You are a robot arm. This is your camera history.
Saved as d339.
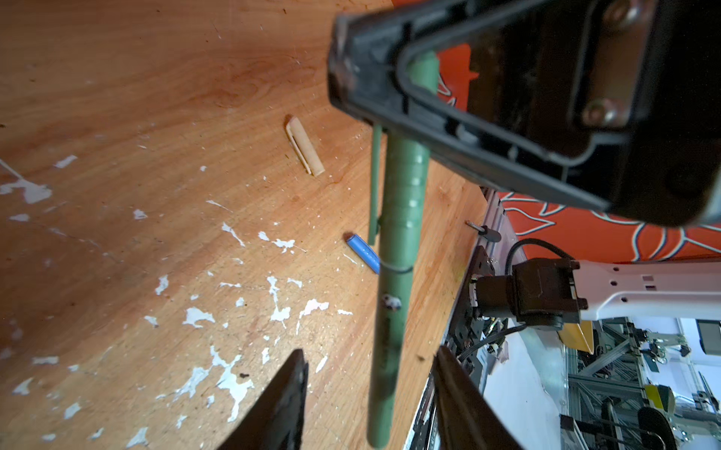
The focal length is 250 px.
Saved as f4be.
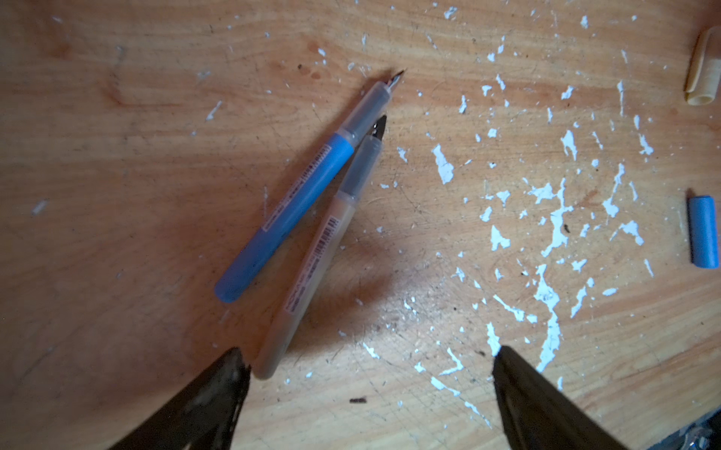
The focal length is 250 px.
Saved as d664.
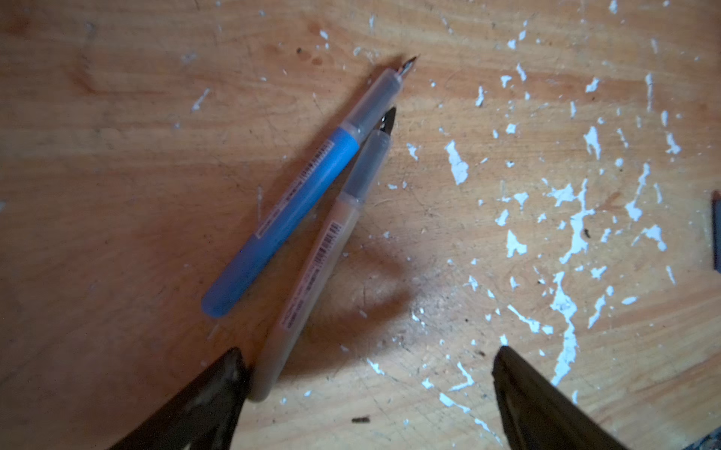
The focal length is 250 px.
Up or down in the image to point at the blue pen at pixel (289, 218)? Up.
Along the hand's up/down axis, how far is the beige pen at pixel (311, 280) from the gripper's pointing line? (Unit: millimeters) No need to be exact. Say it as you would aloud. Twenty-three millimetres up.
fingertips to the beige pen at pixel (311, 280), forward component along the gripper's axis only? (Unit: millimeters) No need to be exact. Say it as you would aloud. Sixteen millimetres.
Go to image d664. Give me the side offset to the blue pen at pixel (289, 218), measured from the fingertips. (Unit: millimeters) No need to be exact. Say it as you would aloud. Twenty-eight millimetres to the left.
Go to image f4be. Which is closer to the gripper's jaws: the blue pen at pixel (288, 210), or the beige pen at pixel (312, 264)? The beige pen.
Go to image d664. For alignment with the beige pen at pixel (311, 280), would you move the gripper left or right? Left.
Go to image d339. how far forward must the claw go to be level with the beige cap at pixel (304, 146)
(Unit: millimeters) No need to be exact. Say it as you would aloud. One hundred ninety-five millimetres.
